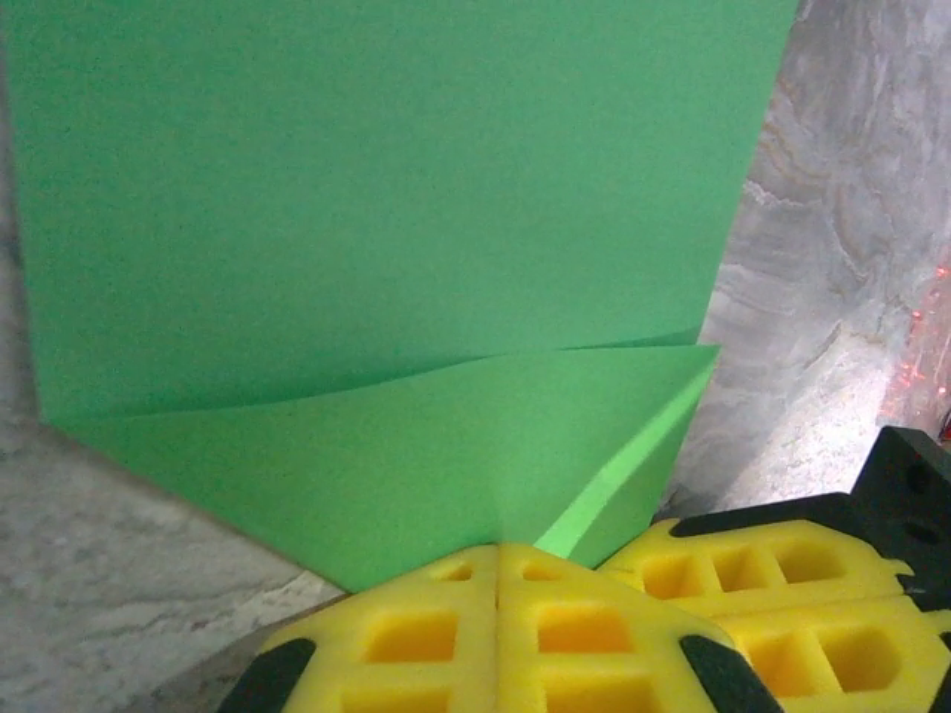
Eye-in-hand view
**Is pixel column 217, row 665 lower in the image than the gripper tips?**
yes

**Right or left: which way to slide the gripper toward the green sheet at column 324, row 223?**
left

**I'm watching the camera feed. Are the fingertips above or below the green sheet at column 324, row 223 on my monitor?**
below

